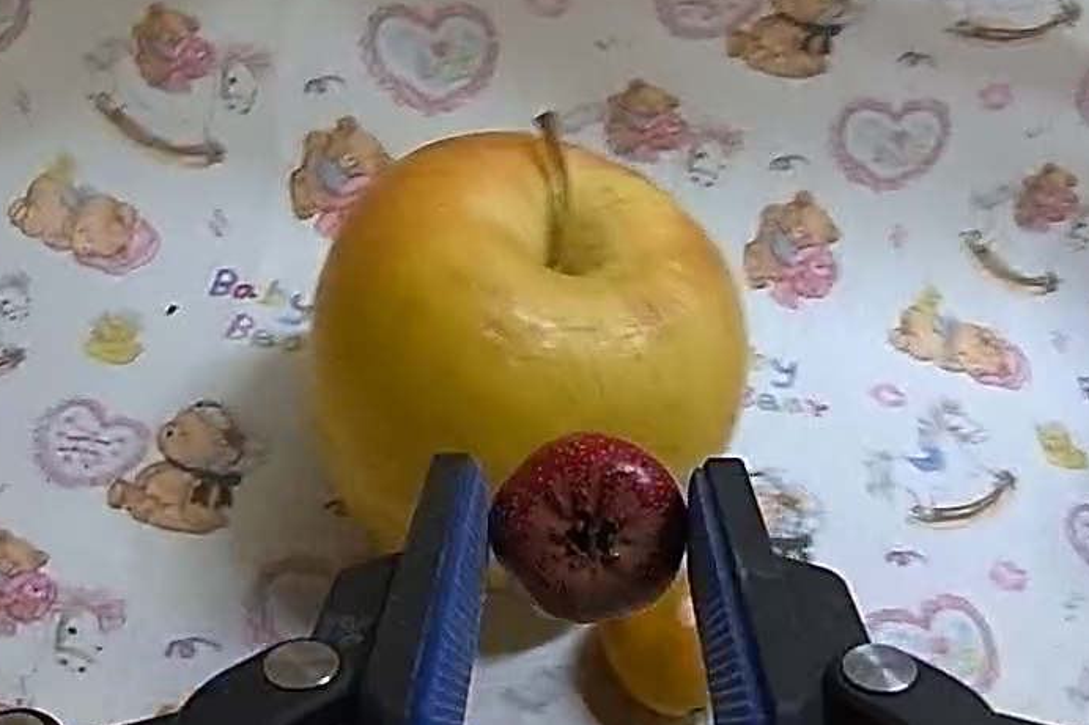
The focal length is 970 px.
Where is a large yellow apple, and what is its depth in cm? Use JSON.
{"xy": [515, 294], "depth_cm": 16.2}
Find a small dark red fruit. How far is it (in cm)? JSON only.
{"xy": [584, 521], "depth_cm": 12.1}
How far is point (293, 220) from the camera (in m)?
0.263
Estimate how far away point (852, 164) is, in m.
0.275
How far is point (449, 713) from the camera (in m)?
0.084
